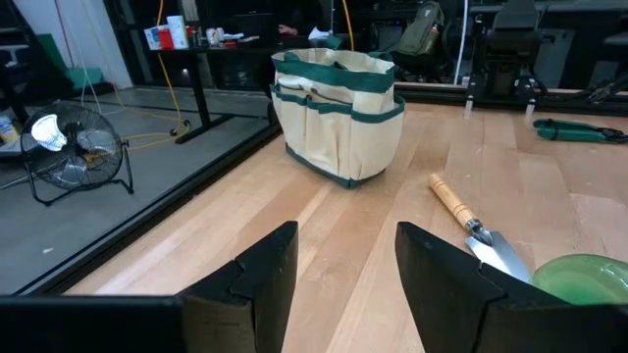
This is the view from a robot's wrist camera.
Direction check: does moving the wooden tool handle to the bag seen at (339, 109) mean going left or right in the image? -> Left.
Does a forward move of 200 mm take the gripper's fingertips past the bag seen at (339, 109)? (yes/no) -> No.
